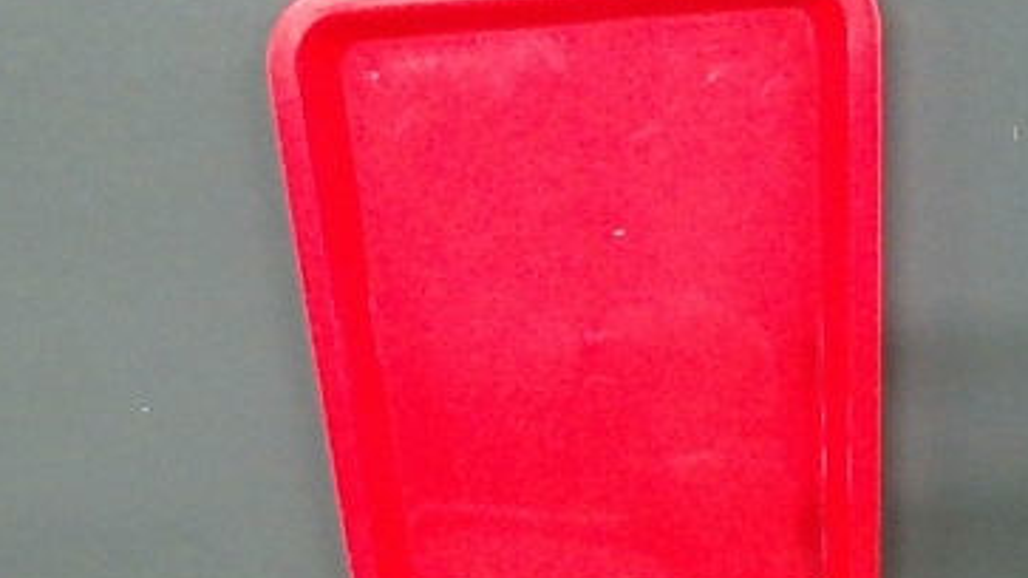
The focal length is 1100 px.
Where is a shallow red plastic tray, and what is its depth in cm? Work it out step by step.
Location: (584, 185)
Edges: (311, 310), (880, 300)
Span in the image = √((880 - 311)² + (310 - 300)²) = 569 px
True span ≈ 26.2 cm
Distance = focal length · true span / span in the image = 1100 · 26.2 / 569 = 50.7 cm
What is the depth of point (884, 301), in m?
0.51
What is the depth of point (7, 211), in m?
0.54
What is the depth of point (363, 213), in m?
0.52
